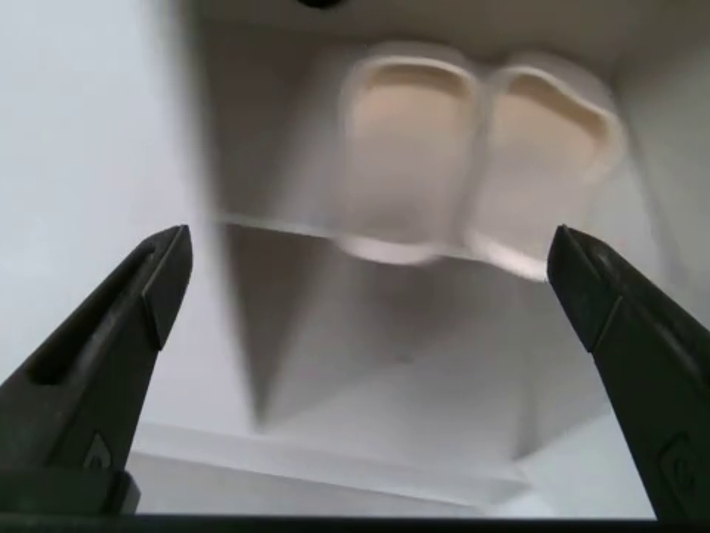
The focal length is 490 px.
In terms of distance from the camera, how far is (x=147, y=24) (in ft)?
0.487

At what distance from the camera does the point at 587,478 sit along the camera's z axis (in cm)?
39.0

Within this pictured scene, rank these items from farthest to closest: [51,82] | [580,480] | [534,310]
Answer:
1. [534,310]
2. [580,480]
3. [51,82]

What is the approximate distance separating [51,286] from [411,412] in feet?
1.280

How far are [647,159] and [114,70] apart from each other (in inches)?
13.41

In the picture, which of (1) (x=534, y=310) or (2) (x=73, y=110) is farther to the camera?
(1) (x=534, y=310)

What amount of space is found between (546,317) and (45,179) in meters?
0.470

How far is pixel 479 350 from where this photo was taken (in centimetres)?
57.9

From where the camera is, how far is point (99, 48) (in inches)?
6.10

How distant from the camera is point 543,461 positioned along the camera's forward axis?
44.4 cm

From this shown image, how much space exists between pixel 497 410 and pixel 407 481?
127mm

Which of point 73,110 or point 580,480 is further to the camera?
point 580,480

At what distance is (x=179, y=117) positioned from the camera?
175mm

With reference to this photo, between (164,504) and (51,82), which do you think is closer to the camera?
(51,82)

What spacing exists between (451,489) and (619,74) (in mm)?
412

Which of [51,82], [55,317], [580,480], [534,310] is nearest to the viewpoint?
[51,82]

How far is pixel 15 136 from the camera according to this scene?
0.183m

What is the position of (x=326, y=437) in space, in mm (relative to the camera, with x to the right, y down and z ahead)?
(-31, 183, 519)

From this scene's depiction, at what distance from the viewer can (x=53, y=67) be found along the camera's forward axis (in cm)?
16.0

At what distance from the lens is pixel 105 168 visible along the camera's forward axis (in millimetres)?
194

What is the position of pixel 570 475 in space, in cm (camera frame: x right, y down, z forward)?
(18.1, 17.6, 41.2)

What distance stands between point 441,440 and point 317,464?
13.4cm

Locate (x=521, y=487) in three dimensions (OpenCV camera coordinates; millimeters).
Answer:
(168, 224, 495)
